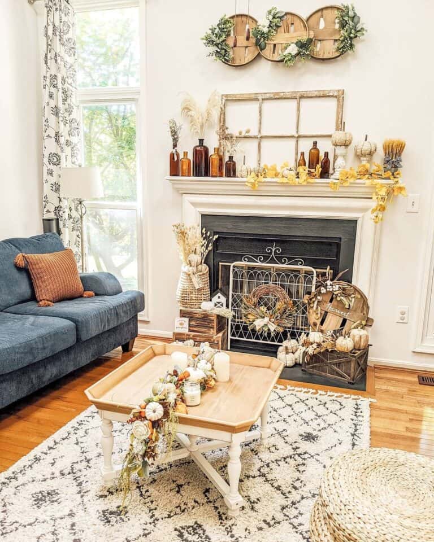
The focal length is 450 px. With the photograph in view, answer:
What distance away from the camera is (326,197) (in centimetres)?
344

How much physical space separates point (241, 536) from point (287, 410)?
1.10m

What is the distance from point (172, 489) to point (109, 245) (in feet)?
8.80

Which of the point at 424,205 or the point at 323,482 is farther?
the point at 424,205

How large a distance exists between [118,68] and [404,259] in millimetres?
2887

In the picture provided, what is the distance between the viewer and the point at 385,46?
127 inches

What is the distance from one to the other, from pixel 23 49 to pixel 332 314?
3.41 m

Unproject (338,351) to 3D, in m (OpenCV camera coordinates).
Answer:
(0.87, 0.58, 3.25)

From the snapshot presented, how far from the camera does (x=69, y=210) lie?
4.11m

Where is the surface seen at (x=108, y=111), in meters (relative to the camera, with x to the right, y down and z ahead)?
(-0.97, -1.44, 4.09)

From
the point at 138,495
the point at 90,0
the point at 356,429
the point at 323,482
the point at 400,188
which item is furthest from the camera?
the point at 90,0

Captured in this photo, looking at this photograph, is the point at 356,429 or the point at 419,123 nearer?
the point at 356,429

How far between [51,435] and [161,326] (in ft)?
5.73

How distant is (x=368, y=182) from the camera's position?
10.5 feet

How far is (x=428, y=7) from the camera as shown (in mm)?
3127

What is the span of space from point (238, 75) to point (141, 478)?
296cm

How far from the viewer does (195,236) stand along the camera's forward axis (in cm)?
368

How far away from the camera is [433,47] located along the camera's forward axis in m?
3.16

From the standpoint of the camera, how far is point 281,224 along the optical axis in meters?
3.62

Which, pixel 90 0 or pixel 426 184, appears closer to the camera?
pixel 426 184

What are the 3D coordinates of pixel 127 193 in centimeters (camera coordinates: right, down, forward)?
(-81, -71, 414)

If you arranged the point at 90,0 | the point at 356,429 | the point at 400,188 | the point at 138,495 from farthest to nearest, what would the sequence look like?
the point at 90,0 > the point at 400,188 > the point at 356,429 > the point at 138,495

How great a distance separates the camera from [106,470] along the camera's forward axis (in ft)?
6.64
